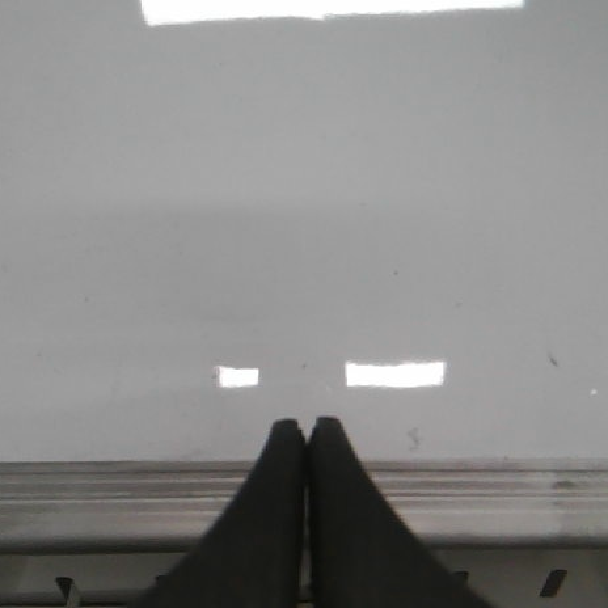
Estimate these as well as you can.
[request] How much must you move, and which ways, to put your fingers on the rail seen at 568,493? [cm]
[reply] 6.4 cm to the right, 3.3 cm down and 3.4 cm forward, gripper frame.
